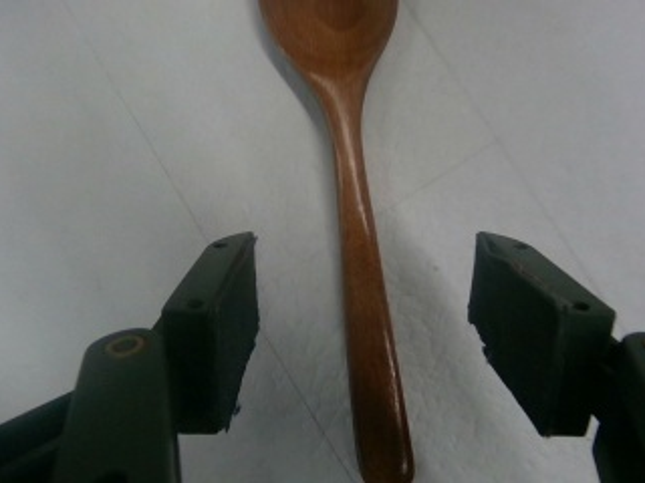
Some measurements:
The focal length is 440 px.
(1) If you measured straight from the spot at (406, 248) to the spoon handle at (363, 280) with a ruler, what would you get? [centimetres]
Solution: 1.8 centimetres
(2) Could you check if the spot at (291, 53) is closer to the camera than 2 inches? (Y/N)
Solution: N
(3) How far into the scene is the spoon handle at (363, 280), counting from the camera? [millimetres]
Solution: 127 millimetres
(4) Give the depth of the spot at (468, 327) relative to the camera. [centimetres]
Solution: 13.3 centimetres
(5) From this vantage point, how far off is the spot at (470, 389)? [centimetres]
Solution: 13.3 centimetres
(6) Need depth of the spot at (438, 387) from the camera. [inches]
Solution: 5.2 inches
